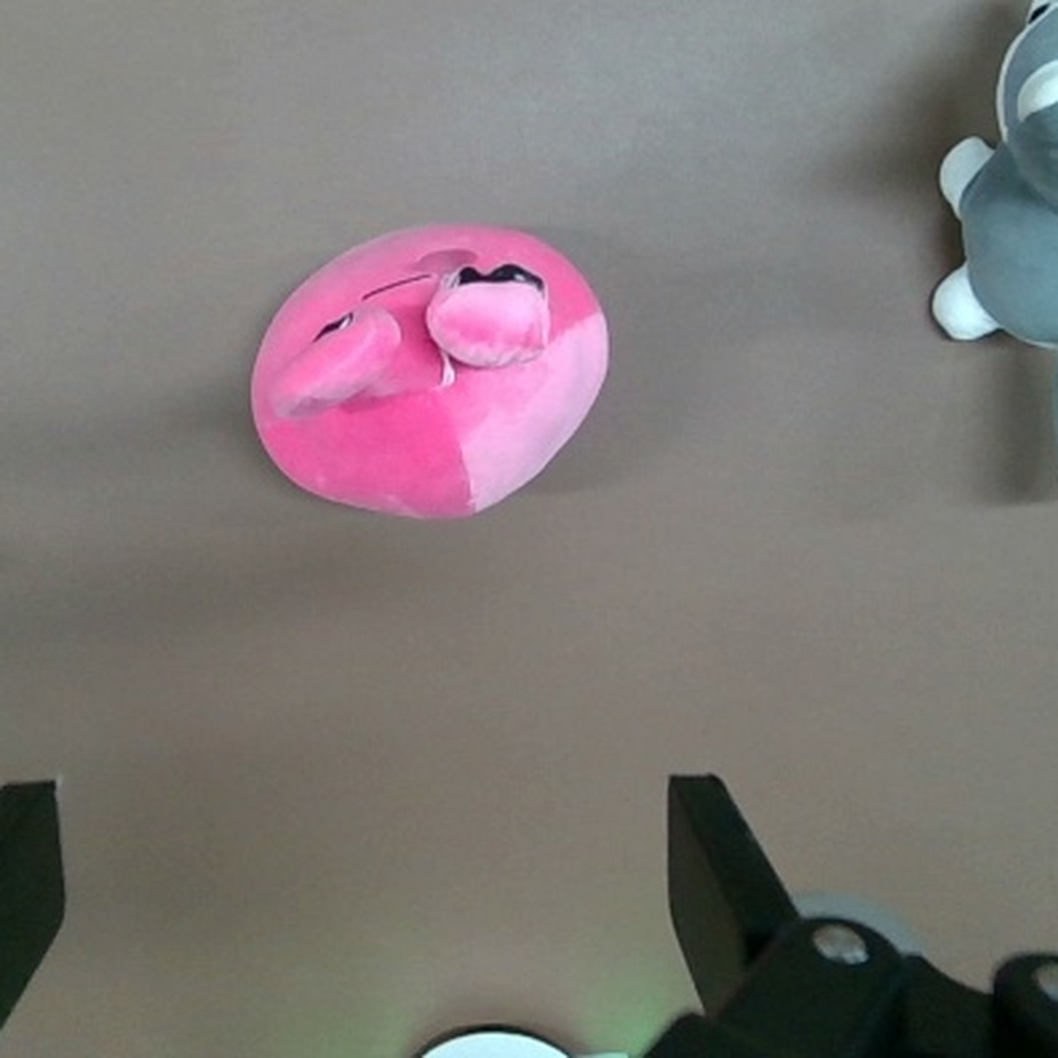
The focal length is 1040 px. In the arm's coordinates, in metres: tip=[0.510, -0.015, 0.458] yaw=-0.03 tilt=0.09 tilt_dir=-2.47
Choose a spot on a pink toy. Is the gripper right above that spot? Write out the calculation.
Pink toy: at (431, 364)
Spot straight below the gripper: (450, 432)
Offset right in the image ~ -0.008 m
Offset up in the image ~ 0.033 m
Image right, in the arm's axes = (cos(yaw), sin(yaw)) = (cos(-0.03), sin(-0.03)) = (1.000, -0.030)
Image up, in the arm's axes = (-sin(yaw), cos(yaw)) = (0.030, 1.000)
Move = offset right * image right + offset up * image up = -0.008 * (1.000, -0.030) + 0.033 * (0.030, 1.000) = (-0.007, 0.033) m
New position = tip + move = (0.510, -0.015) + (-0.007, 0.033) = (0.503, 0.018) m
Distance to move = sqrt((-0.007)**2 + 0.033**2) = 0.034 m
Lined up (within 0.02 m)? 0.034 >= 0.02, so no
